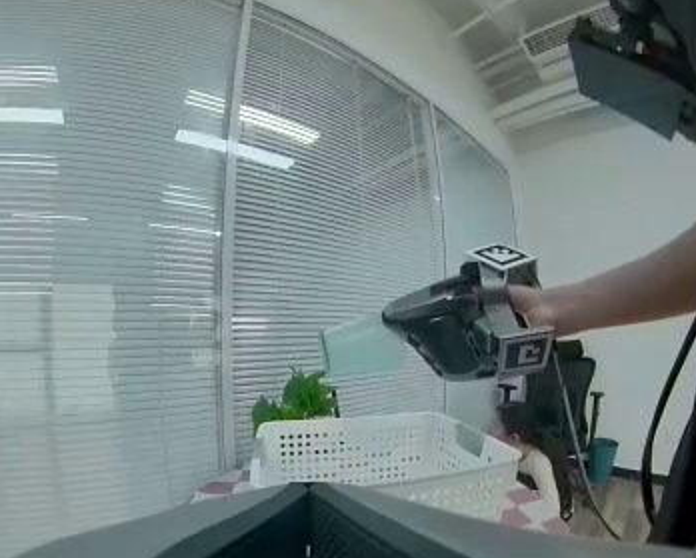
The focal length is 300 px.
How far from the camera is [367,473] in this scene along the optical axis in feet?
1.686

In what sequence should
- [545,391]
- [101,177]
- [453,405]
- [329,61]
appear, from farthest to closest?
[545,391] → [453,405] → [329,61] → [101,177]

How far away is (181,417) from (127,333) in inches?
10.38

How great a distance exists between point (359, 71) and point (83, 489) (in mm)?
1916

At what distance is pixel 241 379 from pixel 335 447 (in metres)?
0.411

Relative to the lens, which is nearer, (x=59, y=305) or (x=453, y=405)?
(x=59, y=305)

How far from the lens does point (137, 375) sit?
614 mm

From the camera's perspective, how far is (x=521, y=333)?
0.279m

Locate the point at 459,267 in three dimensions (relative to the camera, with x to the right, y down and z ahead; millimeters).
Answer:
(604, -75, 1638)

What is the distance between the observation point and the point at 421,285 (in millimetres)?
1414

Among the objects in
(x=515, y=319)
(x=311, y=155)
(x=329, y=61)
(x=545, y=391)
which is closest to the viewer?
(x=515, y=319)

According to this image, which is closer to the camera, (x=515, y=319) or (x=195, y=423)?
(x=515, y=319)

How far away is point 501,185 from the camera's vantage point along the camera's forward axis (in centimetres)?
223.5

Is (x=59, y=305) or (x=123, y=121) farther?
(x=123, y=121)

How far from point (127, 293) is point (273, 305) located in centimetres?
42.2

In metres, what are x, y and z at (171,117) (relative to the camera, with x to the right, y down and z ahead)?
(-0.499, -0.499, 0.774)

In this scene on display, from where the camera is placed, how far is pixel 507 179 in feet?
7.686

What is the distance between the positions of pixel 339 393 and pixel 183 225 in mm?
751

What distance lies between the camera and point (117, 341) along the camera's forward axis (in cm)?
59.8

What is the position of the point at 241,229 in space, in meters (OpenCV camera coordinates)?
(-0.318, -0.157, 0.882)

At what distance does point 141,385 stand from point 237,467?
36.8cm

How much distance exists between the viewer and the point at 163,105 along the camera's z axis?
2.494 feet

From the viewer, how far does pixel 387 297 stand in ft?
4.103
